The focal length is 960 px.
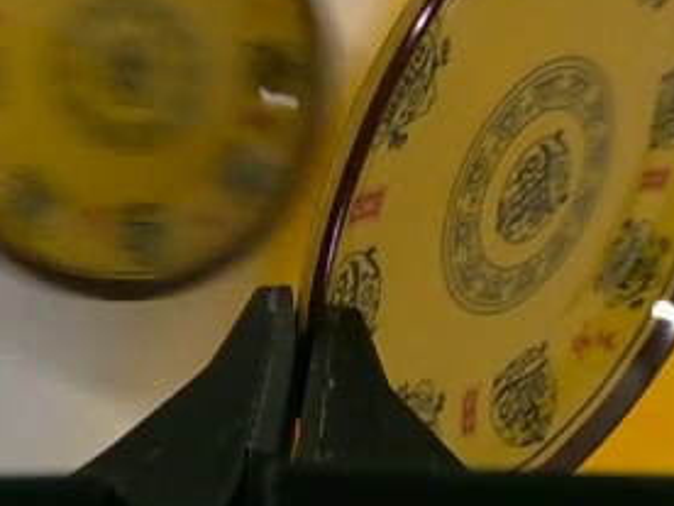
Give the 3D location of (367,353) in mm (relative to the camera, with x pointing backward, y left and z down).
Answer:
(-119, -4, 12)

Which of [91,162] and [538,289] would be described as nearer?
[538,289]

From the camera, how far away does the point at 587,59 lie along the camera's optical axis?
187 mm

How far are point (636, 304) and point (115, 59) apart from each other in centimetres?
18.4

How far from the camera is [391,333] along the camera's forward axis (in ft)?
0.569

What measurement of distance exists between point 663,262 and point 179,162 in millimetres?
171

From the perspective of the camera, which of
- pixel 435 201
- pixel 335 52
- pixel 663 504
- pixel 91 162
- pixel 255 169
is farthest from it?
pixel 335 52

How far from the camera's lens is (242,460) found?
8.4cm

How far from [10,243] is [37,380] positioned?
47 millimetres

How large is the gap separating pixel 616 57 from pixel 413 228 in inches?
2.45

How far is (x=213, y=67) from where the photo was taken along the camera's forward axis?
1.096 feet

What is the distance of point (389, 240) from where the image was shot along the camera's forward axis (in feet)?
0.536

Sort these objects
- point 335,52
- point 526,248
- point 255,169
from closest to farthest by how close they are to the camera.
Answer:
1. point 526,248
2. point 255,169
3. point 335,52

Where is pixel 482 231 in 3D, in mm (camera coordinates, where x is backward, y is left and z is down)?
(-185, -28, -4)

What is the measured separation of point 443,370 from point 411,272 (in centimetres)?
2.8

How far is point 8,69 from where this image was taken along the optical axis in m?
0.292

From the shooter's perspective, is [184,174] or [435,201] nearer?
[435,201]

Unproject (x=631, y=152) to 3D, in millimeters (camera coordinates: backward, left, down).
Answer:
(-211, -65, -22)

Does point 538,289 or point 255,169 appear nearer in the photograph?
point 538,289

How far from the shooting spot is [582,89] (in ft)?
0.625

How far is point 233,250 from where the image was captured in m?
0.337

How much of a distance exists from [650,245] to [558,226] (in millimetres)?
33

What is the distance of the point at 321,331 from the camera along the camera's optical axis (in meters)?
0.126
